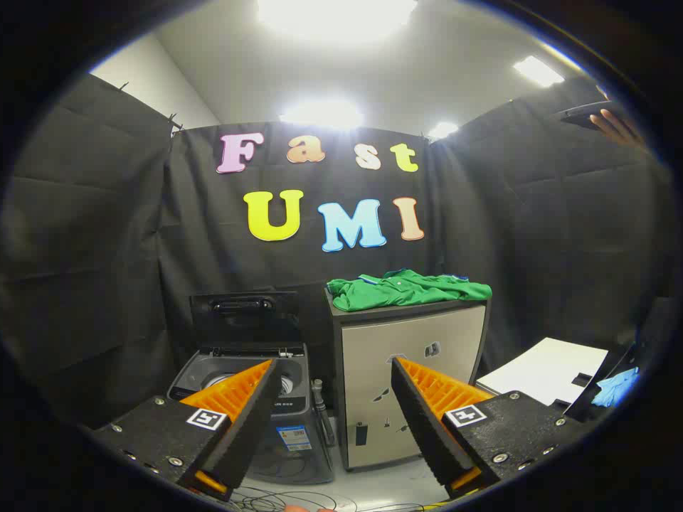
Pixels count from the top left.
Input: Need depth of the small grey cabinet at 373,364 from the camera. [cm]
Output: 47.6 centimetres
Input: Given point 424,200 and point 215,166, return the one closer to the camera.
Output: point 215,166
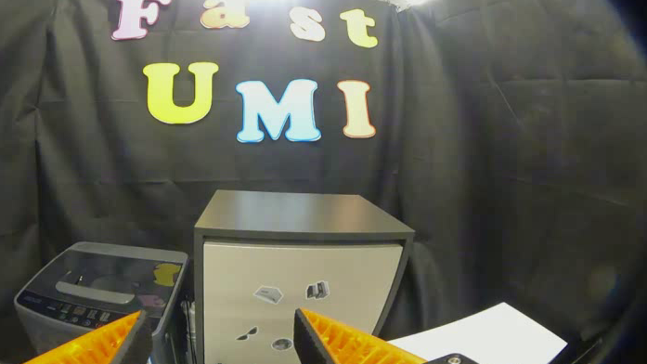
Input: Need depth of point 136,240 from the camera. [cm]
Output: 107.8 centimetres
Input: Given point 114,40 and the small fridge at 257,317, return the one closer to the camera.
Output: the small fridge at 257,317
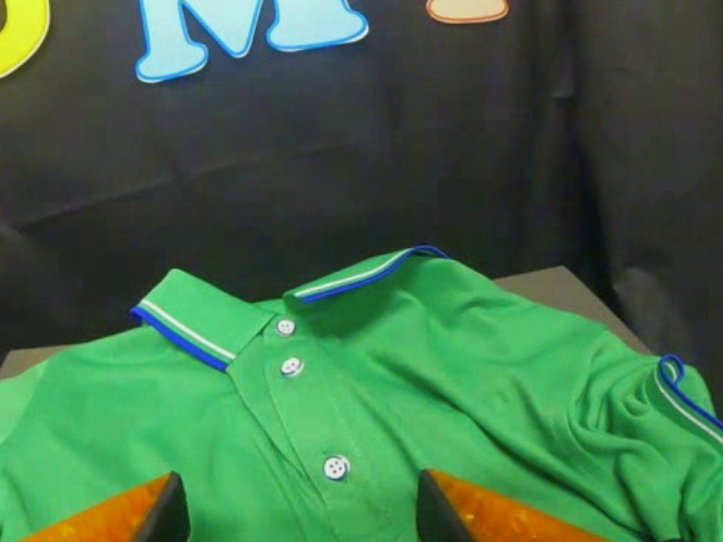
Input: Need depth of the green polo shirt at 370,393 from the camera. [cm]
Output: 20.7 centimetres
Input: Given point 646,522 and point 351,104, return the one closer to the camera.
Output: point 646,522
